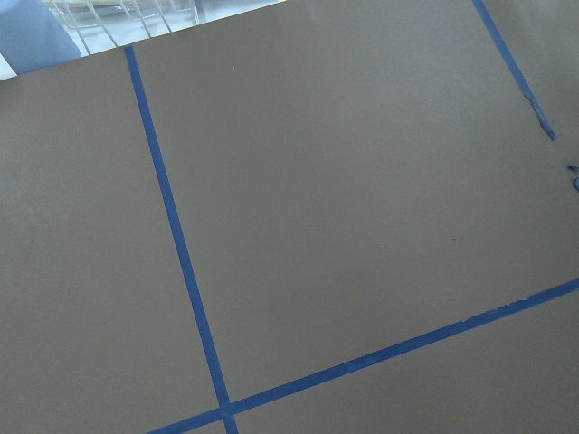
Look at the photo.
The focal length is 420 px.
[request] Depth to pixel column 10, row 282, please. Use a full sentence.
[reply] The image puts pixel column 10, row 282 at a depth of 40.4 cm.
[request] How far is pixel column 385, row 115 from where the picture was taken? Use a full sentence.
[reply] The camera sees pixel column 385, row 115 at a depth of 45.2 cm.
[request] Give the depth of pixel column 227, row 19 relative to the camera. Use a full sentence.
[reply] The image puts pixel column 227, row 19 at a depth of 48.1 cm.
